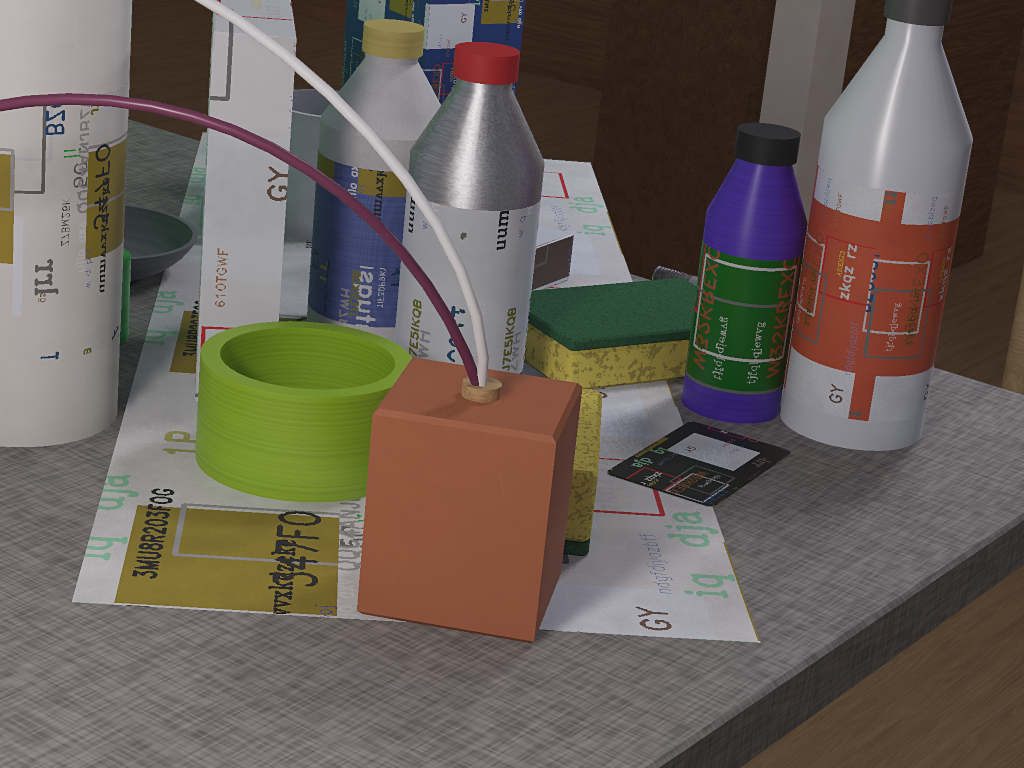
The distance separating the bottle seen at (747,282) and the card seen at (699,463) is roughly 93 millimeters.
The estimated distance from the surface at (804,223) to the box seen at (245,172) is 266 millimeters.
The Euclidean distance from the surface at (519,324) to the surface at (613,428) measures 66 millimeters.
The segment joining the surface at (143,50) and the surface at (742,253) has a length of 3828 millimeters.
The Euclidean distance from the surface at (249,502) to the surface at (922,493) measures 308 millimeters.
